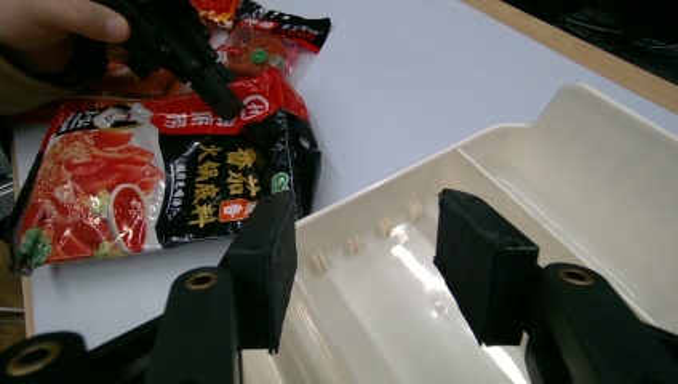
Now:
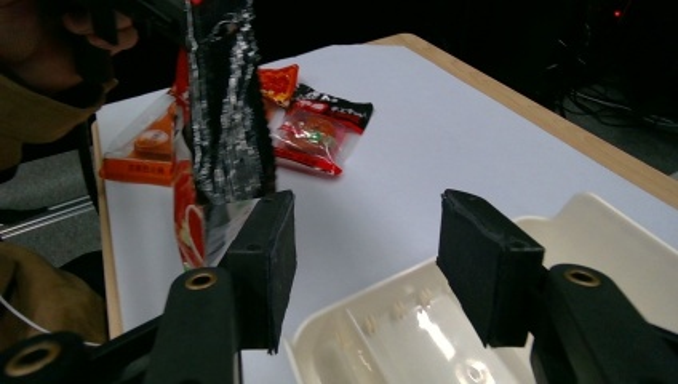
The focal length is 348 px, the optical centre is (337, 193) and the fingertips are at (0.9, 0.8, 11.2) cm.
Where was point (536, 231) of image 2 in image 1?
[512, 141]
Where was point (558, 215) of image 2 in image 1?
[539, 119]
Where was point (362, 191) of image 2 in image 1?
[317, 114]
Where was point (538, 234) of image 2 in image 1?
[514, 144]
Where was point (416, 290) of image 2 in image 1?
[373, 218]
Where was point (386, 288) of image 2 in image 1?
[332, 217]
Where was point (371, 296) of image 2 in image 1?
[318, 228]
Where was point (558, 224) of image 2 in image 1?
[538, 130]
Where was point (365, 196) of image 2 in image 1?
[320, 120]
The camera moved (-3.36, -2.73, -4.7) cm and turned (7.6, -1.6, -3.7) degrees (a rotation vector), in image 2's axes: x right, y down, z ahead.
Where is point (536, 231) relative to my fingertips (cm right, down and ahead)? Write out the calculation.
In image 1: (512, 141)
Lens distortion: small
Without the rotation = (512, 141) rotated by (-7.6, 1.6, 3.7) degrees = (524, 199)
Parallax in y = 199 - 231 = -32 px
Pixels from centre = 199 - 193 = 6 px
Depth = (focal length * move down - pixels from centre * move ahead) / parallax = (348 * (-2.73) - 6 * (-4.7)) / (-32) = (-950.04 - (-28.2)) / (-32) = -921.84 / (-32) = 28.8 cm
Right of the camera = (x - centre x) * depth / focal length = (536 - 337) * 28.8 / 348 = 16.5 cm
Down from the camera = (y - centre y) * depth / focal length = (231 - 193) * 28.8 / 348 = 3.1 cm
From the fingertips = (right, down, depth) - fingertips = (16.5, 3.1, 28.8) - (0.9, 0.8, 11.2) = (15.6, 2.3, 17.6) cm
Between the fingers? no
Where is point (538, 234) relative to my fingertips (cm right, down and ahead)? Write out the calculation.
In image 1: (514, 144)
Lens distortion: small
Without the rotation = (514, 144) rotated by (-7.6, 1.6, 3.7) degrees = (526, 202)
Parallax in y = 202 - 234 = -32 px
Pixels from centre = 202 - 193 = 9 px
Depth = (focal length * move down - pixels from centre * move ahead) / parallax = (348 * (-2.73) - 9 * (-4.7)) / (-32) = (-950.04 - (-42.3)) / (-32) = -907.74 / (-32) = 28.4 cm
Right of the camera = (x - centre x) * depth / focal length = (538 - 337) * 28.4 / 348 = 16.4 cm
Down from the camera = (y - centre y) * depth / focal length = (234 - 193) * 28.4 / 348 = 3.3 cm
From the fingertips = (right, down, depth) - fingertips = (16.4, 3.3, 28.4) - (0.9, 0.8, 11.2) = (15.5, 2.5, 17.2) cm
Between the fingers? no
